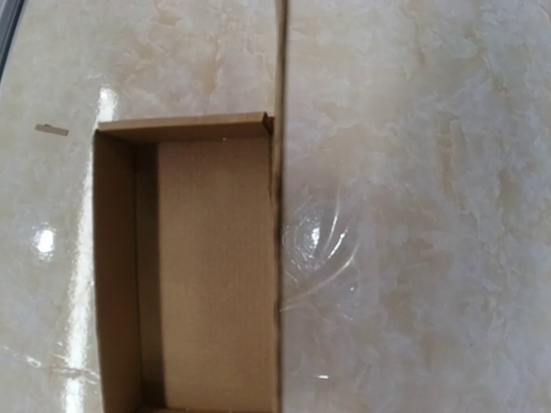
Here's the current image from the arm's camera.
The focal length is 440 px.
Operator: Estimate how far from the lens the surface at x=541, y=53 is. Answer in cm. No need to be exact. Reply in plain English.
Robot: The distance from the camera to the surface at x=541, y=53 is 36 cm.
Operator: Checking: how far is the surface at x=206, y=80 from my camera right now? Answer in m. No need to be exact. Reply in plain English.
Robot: From where the picture was taken, the surface at x=206, y=80 is about 0.34 m away.
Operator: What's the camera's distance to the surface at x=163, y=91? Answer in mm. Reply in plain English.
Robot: The surface at x=163, y=91 lies at roughly 339 mm from the camera.
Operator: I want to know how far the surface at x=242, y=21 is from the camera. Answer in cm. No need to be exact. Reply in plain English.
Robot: The camera sees the surface at x=242, y=21 at a depth of 36 cm.
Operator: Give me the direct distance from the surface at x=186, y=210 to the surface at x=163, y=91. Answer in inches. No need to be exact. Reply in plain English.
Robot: Between the surface at x=186, y=210 and the surface at x=163, y=91, the distance is 5 in.
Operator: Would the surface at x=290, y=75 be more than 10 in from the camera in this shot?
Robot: yes
